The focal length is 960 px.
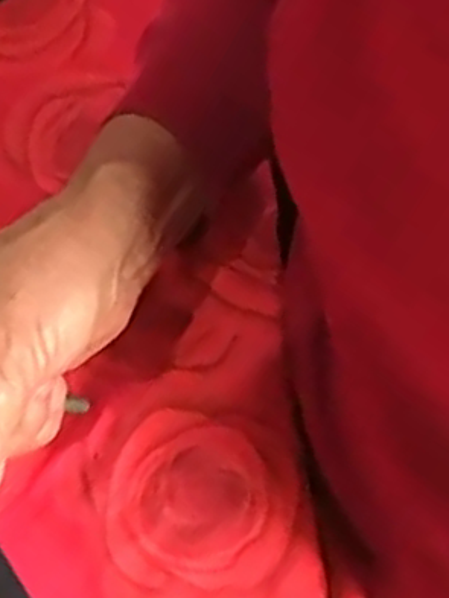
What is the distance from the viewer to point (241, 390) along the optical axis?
0.405m

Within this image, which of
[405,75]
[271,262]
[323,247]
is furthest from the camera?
[271,262]

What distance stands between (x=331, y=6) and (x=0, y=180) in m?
0.239

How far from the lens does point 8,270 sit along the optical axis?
297 mm

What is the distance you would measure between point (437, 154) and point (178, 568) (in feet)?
0.640

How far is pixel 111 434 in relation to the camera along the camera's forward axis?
0.392m

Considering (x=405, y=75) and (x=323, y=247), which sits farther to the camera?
(x=323, y=247)

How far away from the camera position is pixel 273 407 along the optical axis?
0.402 m

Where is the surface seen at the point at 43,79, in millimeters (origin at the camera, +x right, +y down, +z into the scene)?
(-96, -117, 502)

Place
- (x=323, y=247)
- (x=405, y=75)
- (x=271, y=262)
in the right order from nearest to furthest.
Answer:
(x=405, y=75)
(x=323, y=247)
(x=271, y=262)

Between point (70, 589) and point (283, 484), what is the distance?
9.0 centimetres

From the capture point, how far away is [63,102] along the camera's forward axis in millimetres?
494

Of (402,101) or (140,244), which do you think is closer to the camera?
(402,101)

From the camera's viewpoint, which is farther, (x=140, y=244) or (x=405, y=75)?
(x=140, y=244)

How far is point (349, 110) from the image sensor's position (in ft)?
0.913

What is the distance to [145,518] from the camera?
378mm

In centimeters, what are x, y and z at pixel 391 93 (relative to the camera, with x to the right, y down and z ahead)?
(4.5, -5.6, 25.6)

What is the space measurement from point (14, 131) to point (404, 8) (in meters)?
0.290

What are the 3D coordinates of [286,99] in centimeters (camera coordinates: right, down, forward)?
(2.1, -6.6, 31.5)

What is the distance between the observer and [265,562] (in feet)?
1.212

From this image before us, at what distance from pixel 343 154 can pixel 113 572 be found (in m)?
0.183

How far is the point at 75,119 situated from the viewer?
1.606 ft

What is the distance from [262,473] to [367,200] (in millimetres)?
144
